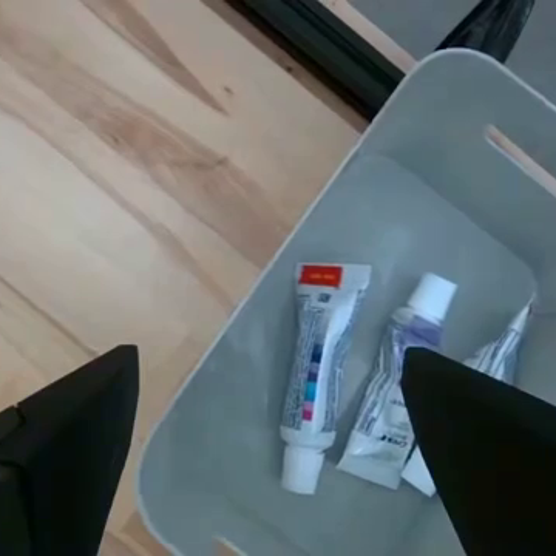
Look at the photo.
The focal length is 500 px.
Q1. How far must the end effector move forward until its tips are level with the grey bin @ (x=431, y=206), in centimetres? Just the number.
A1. 15

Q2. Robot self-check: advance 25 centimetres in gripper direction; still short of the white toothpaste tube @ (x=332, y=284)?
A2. nope

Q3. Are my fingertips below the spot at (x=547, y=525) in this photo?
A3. nope

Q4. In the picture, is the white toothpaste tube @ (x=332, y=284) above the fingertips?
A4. yep

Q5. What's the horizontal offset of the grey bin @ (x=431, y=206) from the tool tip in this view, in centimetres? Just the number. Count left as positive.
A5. -9

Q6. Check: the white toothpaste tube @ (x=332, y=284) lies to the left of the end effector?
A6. nope

